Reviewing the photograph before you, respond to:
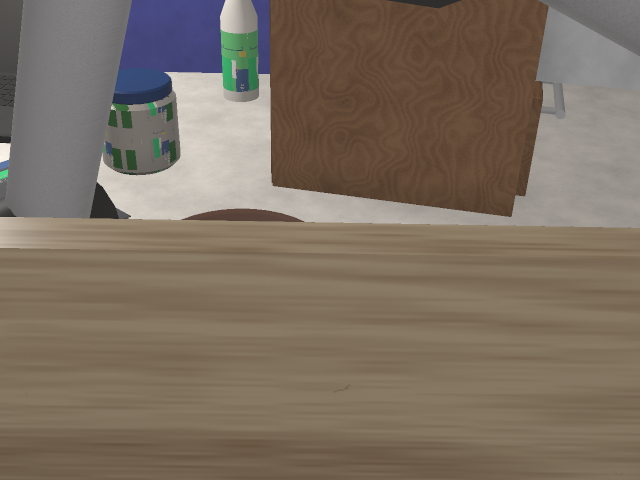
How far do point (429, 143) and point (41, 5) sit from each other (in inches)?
21.07

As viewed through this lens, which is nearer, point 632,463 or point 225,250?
point 225,250

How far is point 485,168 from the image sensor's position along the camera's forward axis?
0.771 metres

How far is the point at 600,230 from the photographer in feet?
0.847

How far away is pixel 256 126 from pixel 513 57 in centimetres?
38.4

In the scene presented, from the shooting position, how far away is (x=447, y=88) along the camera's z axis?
739 mm

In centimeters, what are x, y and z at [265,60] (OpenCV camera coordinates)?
(-9.5, -31.4, 131.9)

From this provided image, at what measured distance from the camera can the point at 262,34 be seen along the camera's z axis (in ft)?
4.249

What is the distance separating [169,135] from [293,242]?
0.634 meters

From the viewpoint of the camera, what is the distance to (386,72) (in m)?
0.745

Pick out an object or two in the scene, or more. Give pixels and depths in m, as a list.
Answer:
- jar (142, 123): 0.820 m

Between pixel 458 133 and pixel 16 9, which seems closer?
pixel 458 133

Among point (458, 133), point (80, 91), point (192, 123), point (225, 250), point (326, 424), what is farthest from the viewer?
point (192, 123)

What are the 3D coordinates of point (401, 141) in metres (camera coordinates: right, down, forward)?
(0.084, -0.102, 0.778)

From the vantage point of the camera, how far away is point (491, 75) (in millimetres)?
723

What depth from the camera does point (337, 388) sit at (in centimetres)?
27.1

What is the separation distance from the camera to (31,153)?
32.8 cm

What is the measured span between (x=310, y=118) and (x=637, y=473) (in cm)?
55.7
